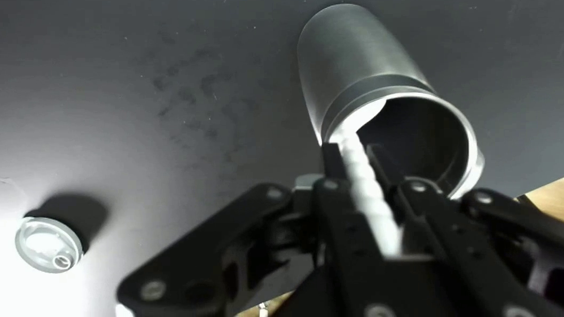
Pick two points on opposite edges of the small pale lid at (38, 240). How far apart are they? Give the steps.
Actual size: about 8.7 cm
Edges: (17, 231), (79, 259)
Size in the image = sqrt((79 - 17)^2 + (259 - 231)^2) = 68 px
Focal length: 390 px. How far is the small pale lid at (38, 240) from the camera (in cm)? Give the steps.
Distance from the camera = focal length * actual size / size in the image = 390 * 8.7 / 68 = 49.9 cm
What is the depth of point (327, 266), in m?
0.094
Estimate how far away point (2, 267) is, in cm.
56.1
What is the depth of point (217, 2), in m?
0.402
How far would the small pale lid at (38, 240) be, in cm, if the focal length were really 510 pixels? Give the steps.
Distance from the camera = focal length * actual size / size in the image = 510 * 8.7 / 68 = 65.2 cm
